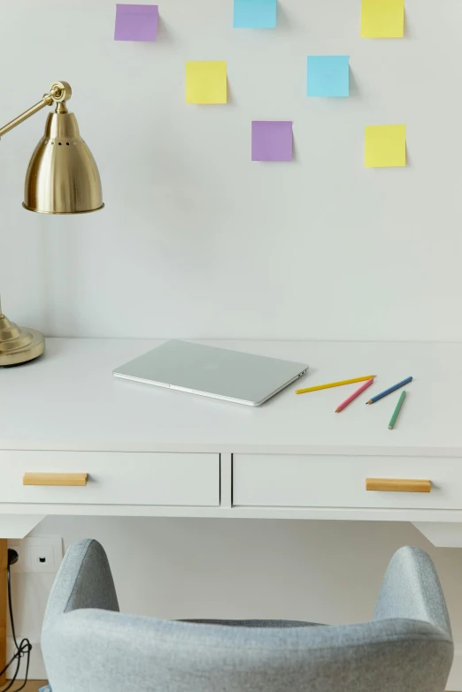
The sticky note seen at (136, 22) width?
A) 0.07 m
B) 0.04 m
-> A
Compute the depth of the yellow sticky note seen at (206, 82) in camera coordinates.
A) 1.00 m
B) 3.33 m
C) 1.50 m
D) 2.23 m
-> D
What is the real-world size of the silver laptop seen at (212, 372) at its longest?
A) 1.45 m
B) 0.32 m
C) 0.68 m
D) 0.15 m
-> B
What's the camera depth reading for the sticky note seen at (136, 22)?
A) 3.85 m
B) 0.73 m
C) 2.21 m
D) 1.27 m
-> C
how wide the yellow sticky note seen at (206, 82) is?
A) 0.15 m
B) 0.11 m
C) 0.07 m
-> C
